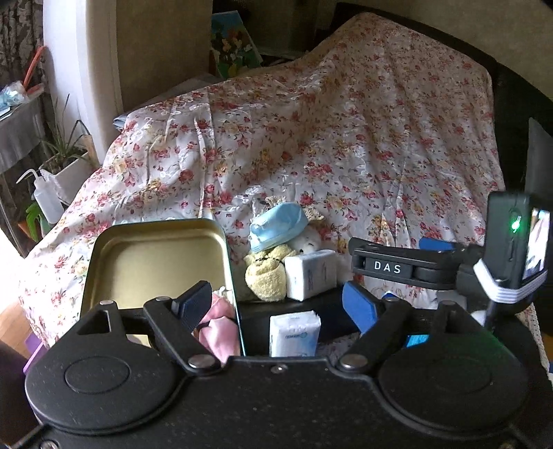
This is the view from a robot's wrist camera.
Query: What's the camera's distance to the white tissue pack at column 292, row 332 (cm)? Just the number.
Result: 24.3
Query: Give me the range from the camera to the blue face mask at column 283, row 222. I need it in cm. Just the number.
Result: 30.8
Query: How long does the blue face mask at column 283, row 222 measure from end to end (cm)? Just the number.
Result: 7.7
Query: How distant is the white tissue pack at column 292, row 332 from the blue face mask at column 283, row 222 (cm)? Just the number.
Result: 12.9
